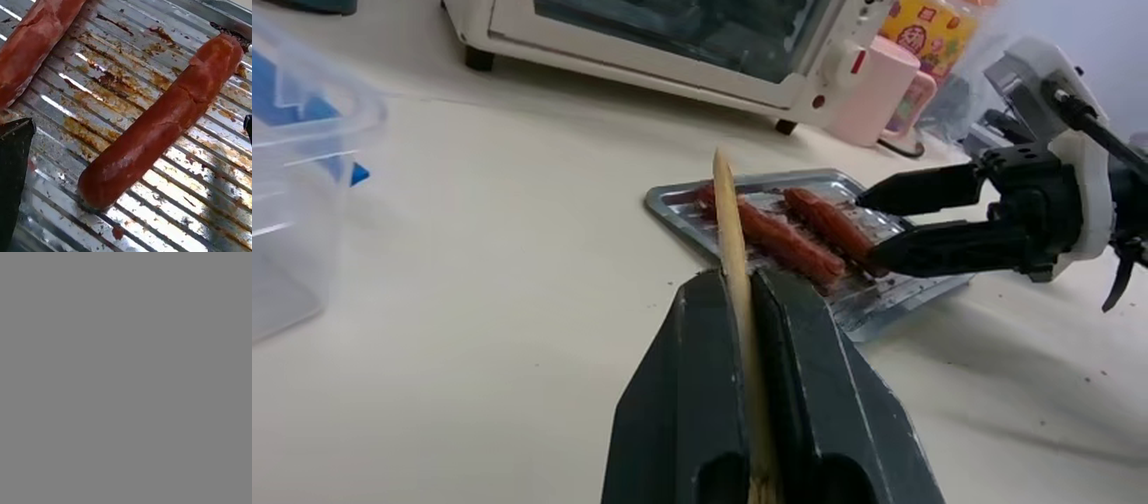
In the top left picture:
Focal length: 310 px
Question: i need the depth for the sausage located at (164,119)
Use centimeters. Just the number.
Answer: 11.4

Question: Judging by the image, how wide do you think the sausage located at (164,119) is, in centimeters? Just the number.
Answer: 1.5

